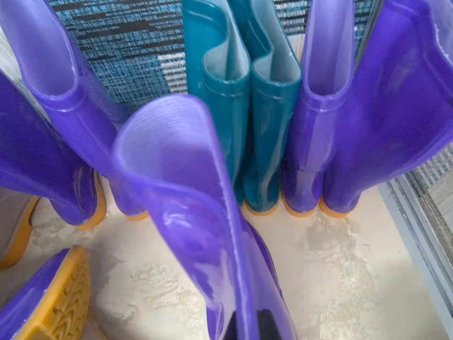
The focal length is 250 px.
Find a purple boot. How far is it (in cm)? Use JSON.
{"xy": [329, 45], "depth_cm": 21.2}
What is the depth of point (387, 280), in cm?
37.8
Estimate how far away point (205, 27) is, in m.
0.256
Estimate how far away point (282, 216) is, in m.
0.430
